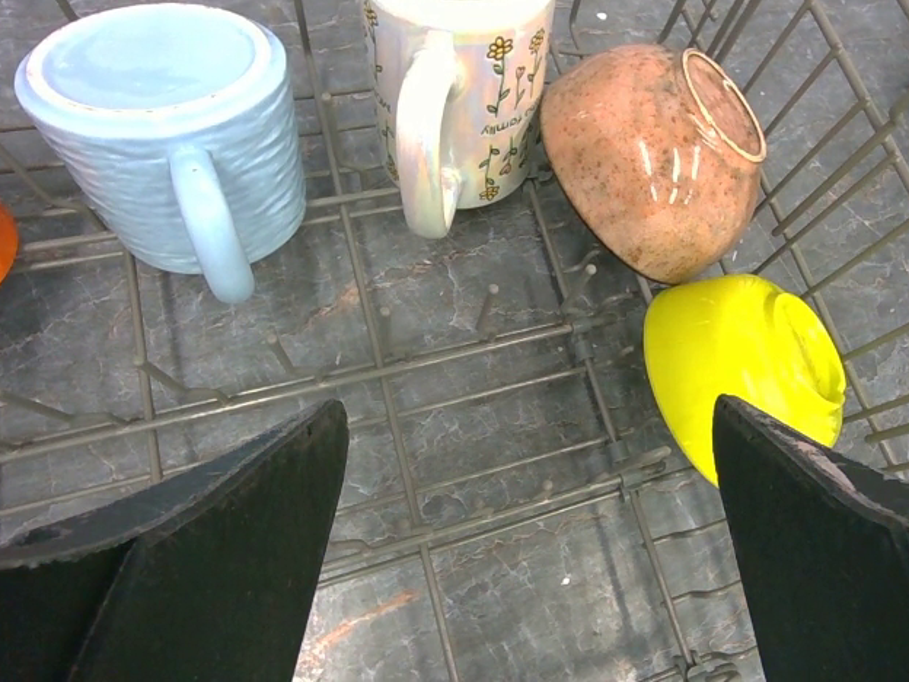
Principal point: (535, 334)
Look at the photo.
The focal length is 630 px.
- I'm trying to figure out where the light-blue mug is compared to the tips of the gripper fingers. Can you give me x, y, z in centimeters? The axes follow the camera: x right, y up, z backward.
= [-14.6, 11.0, -9.4]
